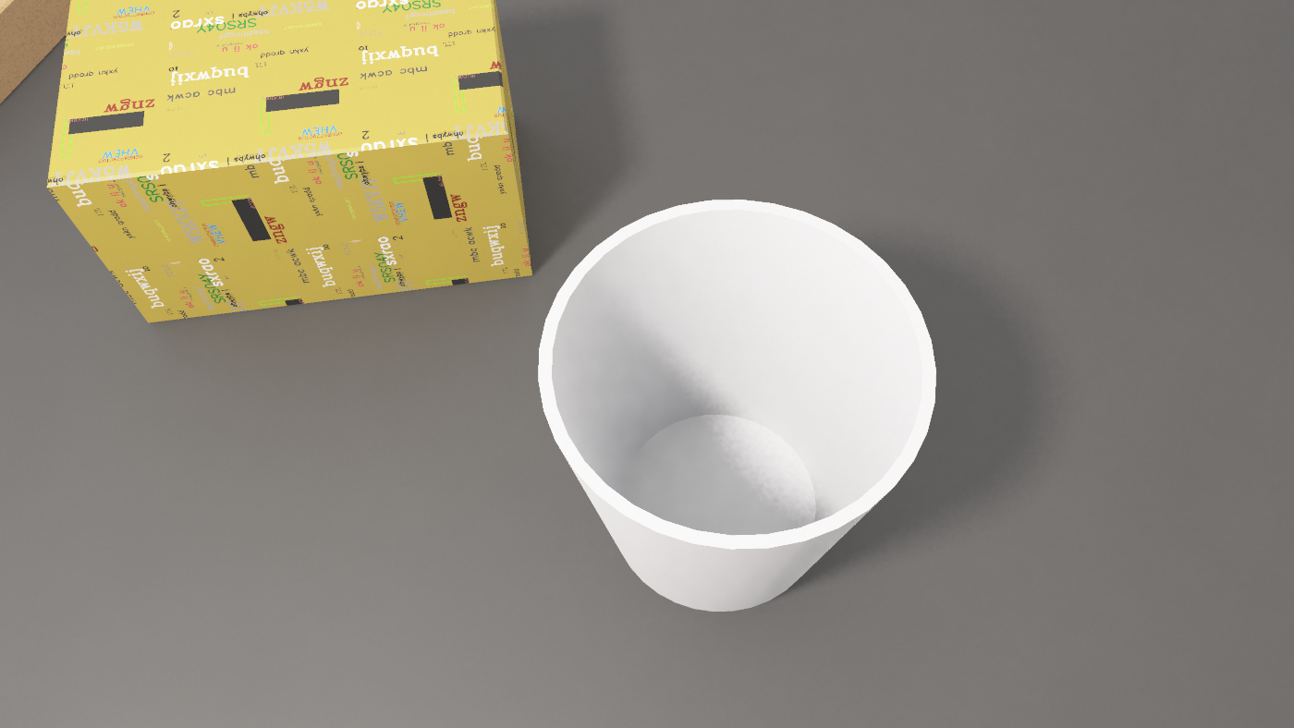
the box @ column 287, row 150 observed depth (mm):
311
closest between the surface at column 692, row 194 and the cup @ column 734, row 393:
cup @ column 734, row 393
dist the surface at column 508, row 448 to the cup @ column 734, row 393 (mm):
69
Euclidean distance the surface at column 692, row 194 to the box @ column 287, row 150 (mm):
138
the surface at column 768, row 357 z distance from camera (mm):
321
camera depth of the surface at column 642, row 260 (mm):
285
